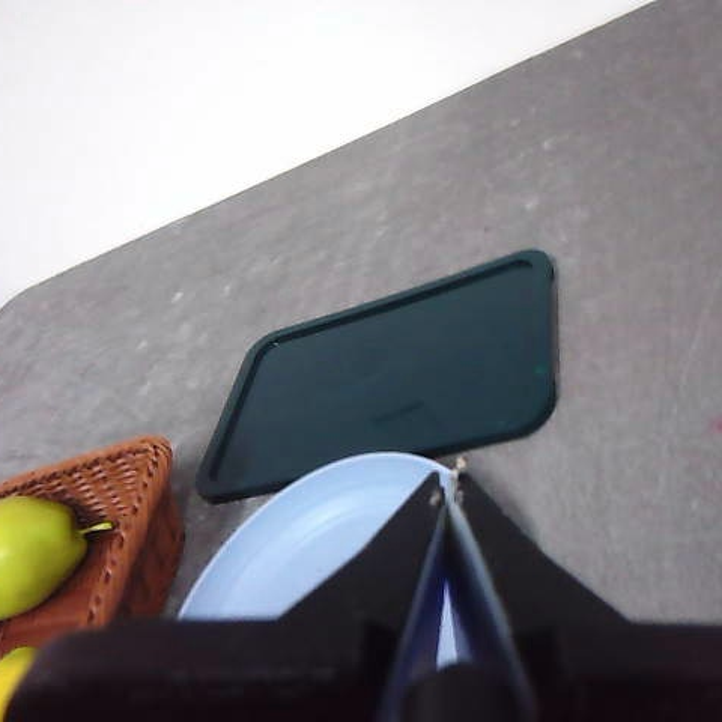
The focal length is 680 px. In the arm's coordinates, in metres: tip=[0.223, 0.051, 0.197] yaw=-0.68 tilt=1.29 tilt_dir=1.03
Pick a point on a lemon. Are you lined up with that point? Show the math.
Lemon: pixel (3, 673)
Spot straight below the gripper: below the image
Offset right in the image ~ -0.315 m
Offset up in the image ~ 0.092 m
Image right, in the arm's axes = (cos(yaw), sin(yaw)) = (cos(-0.68), sin(-0.68)) = (0.778, -0.629)
Image up, in the arm's axes = (-sin(yaw), cos(yaw)) = (0.629, 0.778)
Move = offset right * image right + offset up * image up = -0.315 * (0.778, -0.629) + 0.092 * (0.629, 0.778) = (-0.187, 0.270) m
Goal = tip + move = (0.223, 0.051) + (-0.187, 0.270) = (0.036, 0.321) m
Length of the move = sqrt((-0.187)**2 + 0.270**2) = 0.328 m
Lined up (within 0.02 m)? 0.328 >= 0.02, so no
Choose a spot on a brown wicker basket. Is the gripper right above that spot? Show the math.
Brown wicker basket: pixel (116, 482)
Spot straight below the gripper: below the image
Offset right in the image ~ -0.312 m
Offset up in the image ~ 0.229 m
Image right, in the arm's axes = (cos(yaw), sin(yaw)) = (cos(-0.68), sin(-0.68)) = (0.778, -0.629)
Image up, in the arm's axes = (-sin(yaw), cos(yaw)) = (0.629, 0.778)
Move = offset right * image right + offset up * image up = -0.312 * (0.778, -0.629) + 0.229 * (0.629, 0.778) = (-0.099, 0.374) m
Goal = tip + move = (0.223, 0.051) + (-0.099, 0.374) = (0.124, 0.425) m
Length of the move = sqrt((-0.099)**2 + 0.374**2) = 0.387 m
Lined up (within 0.02 m)? 0.387 >= 0.02, so no
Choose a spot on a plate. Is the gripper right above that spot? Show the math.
Plate: pixel (324, 518)
Spot straight below the gripper: below the image
Offset right in the image ~ -0.165 m
Offset up in the image ~ 0.180 m
Image right, in the arm's axes = (cos(yaw), sin(yaw)) = (cos(-0.68), sin(-0.68)) = (0.778, -0.629)
Image up, in the arm's axes = (-sin(yaw), cos(yaw)) = (0.629, 0.778)
Move = offset right * image right + offset up * image up = -0.165 * (0.778, -0.629) + 0.180 * (0.629, 0.778) = (-0.015, 0.244) m
Goal = tip + move = (0.223, 0.051) + (-0.015, 0.244) = (0.208, 0.295) m
Length of the move = sqrt((-0.015)**2 + 0.244**2) = 0.244 m
Lined up (within 0.02 m)? 0.244 >= 0.02, so no
